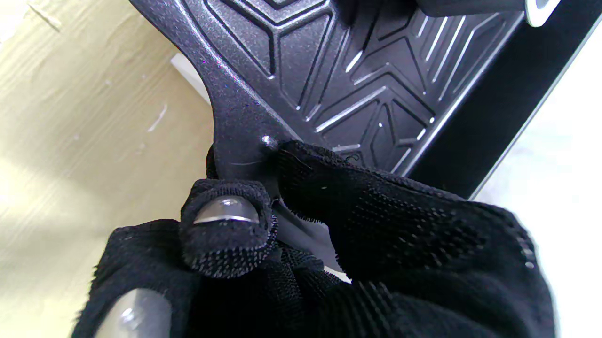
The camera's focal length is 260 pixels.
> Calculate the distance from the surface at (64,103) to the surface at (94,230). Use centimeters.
16.3 centimeters
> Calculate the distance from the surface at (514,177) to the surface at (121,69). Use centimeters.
42.7 centimeters
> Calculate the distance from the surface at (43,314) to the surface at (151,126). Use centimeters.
29.0 centimeters
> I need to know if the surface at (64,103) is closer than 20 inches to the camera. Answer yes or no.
yes
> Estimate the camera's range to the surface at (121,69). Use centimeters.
24.9 centimeters
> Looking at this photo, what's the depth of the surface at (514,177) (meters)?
0.281 meters
